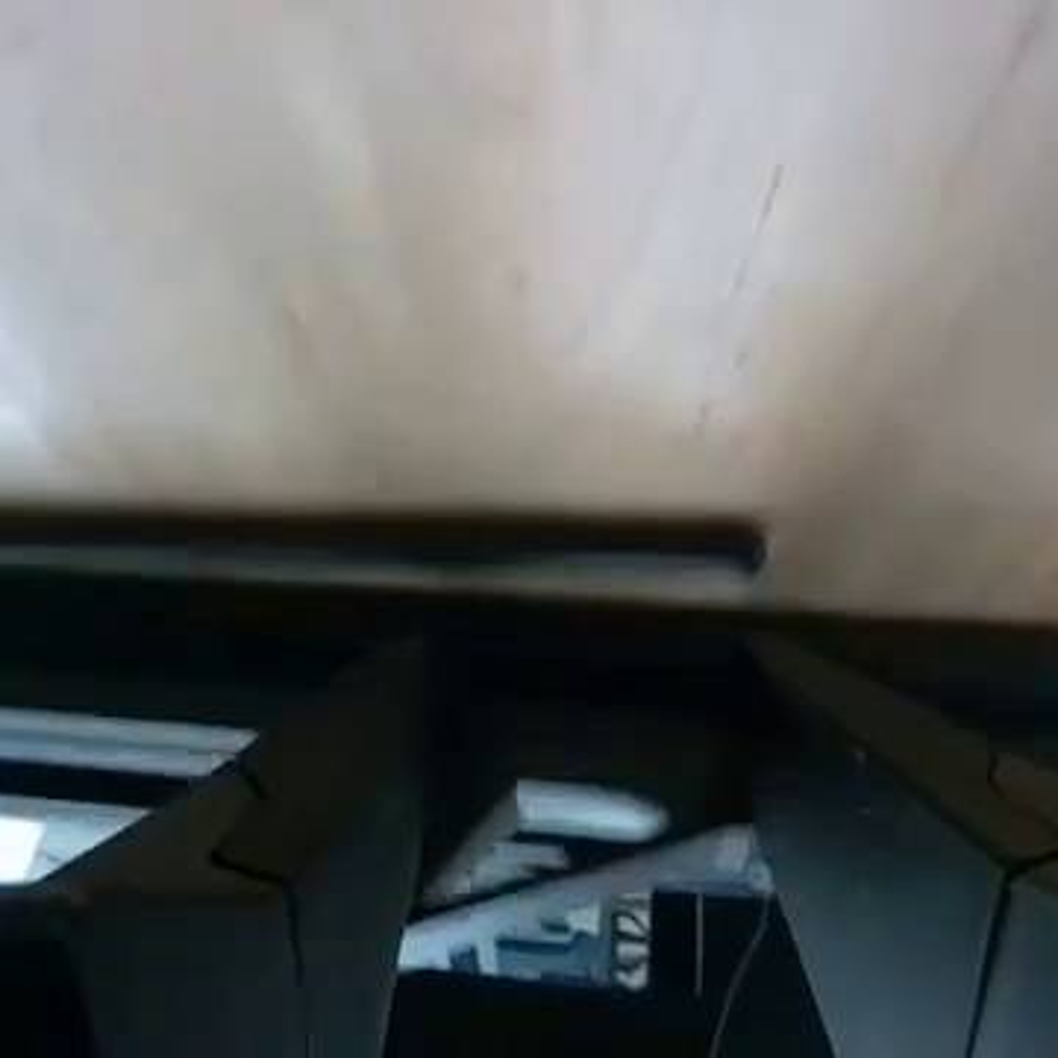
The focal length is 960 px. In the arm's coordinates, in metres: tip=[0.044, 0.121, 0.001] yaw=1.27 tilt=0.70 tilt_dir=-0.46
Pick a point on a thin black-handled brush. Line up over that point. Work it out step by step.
Thin black-handled brush: pixel (315, 536)
Where the gripper would land: (602, 687)
Offset right in the picture ≈ -0.037 m
Offset up in the picture ≈ 0.000 m
Picture right, in the arm's axes = (cos(yaw), sin(yaw)) = (cos(1.27), sin(1.27)) = (0.296, 0.955)
Picture up, in the arm's axes = (-sin(yaw), cos(yaw)) = (-0.955, 0.296)
Move = offset right × picture right + offset up × picture up = -0.037 × (0.296, 0.955) + 0.000 × (-0.955, 0.296) = (-0.011, -0.035) m
Target = tip + move = (0.044, 0.121) + (-0.011, -0.035) = (0.033, 0.086) m
Length of the move = √((-0.011)² + (-0.035)²) = 0.037 m
Already lined up (within 0.02 m)? 0.037 ≥ 0.02, so no
